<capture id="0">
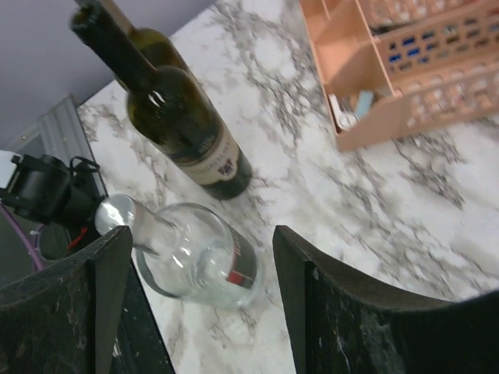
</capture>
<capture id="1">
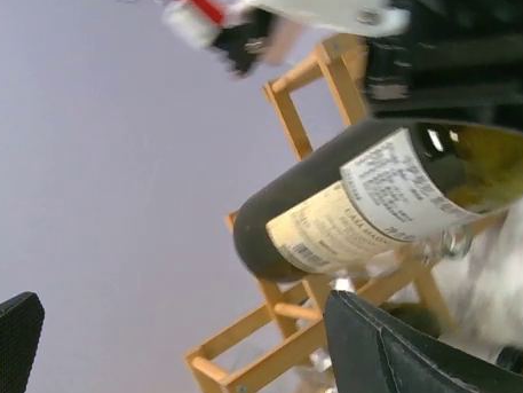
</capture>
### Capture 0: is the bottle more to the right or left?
Left

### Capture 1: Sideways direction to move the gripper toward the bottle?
Right

